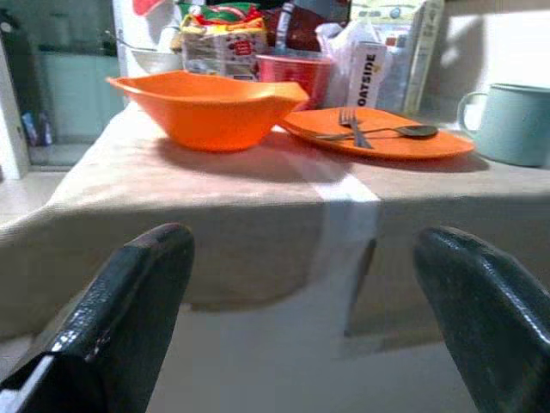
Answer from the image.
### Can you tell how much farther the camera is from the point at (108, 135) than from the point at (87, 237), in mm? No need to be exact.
I'd say 123 mm.

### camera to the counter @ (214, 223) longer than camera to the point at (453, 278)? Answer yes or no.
yes

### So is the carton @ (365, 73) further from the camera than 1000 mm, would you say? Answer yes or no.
no

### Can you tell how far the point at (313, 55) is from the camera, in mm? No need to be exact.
Depth: 621 mm.

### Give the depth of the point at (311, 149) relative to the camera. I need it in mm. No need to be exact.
Around 359 mm.

